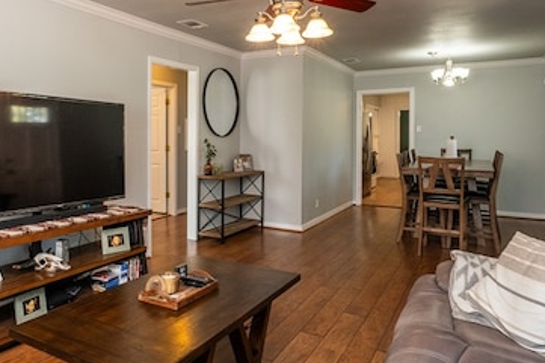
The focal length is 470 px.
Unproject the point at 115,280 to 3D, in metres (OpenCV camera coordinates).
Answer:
(-1.20, 0.75, 3.50)

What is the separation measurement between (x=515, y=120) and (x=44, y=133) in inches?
278

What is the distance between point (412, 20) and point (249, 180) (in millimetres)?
2901

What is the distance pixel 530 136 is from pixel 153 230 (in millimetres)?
5781

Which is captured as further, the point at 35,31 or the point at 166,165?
the point at 166,165

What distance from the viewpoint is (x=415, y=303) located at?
7.95ft

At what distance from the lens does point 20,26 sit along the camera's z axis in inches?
124

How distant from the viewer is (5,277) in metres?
2.77

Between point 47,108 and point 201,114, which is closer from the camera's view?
point 47,108

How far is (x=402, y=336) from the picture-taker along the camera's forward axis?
2.08 m

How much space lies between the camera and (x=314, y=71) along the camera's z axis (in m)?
6.56

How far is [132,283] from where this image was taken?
2.61 metres

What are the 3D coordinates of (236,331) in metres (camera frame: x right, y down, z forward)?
(-0.20, 0.76, 2.47)

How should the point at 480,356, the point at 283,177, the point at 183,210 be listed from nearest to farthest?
the point at 480,356
the point at 283,177
the point at 183,210

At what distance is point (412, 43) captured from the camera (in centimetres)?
597

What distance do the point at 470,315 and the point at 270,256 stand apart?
2970 mm

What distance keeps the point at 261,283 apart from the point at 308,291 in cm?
142

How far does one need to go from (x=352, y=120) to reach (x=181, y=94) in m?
3.09

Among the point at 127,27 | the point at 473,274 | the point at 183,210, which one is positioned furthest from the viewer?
the point at 183,210

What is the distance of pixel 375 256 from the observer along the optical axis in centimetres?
525

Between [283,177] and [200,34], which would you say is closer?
[200,34]

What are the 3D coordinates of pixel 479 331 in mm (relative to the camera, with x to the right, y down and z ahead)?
(808, 593, 2119)

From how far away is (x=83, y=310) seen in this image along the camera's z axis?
2.18m
